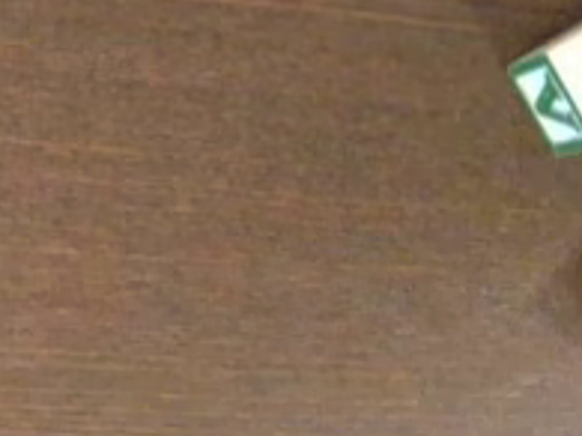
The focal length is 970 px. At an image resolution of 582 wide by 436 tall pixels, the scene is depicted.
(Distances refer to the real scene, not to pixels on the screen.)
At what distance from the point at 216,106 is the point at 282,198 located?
0.106 feet

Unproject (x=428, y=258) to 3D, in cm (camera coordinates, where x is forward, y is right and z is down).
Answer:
(28.5, 3.9, 1.1)

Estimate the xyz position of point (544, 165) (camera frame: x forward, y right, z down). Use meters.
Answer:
(0.291, 0.074, -0.016)

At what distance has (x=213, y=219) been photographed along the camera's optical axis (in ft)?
0.904

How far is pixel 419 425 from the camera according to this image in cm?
28.4

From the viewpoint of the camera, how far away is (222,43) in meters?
0.277

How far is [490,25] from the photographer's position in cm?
28.9

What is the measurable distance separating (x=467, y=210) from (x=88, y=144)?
4.37 inches

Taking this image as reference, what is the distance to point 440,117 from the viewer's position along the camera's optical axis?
286 millimetres

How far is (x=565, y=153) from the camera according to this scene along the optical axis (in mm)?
284

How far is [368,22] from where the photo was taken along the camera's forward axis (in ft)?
0.930

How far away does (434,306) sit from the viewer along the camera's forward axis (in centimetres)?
28.5

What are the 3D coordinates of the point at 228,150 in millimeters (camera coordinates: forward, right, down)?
(277, -18, -19)

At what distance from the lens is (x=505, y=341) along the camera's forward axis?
11.33 inches
